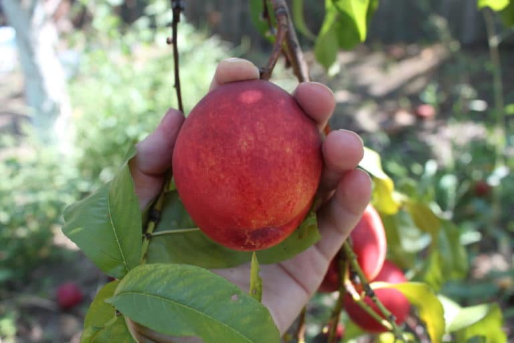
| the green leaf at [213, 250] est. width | 4.0 cm |
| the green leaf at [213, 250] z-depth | 36.1 cm |
